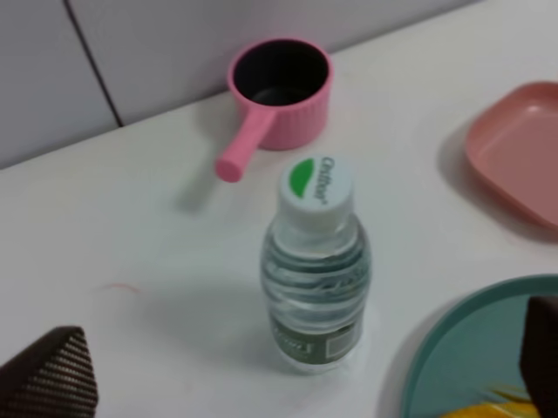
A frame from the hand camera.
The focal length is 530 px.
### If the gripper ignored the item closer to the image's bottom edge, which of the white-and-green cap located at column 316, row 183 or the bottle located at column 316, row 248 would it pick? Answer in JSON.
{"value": "the white-and-green cap"}

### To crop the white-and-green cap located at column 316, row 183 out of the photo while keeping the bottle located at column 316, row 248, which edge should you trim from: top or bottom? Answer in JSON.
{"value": "top"}

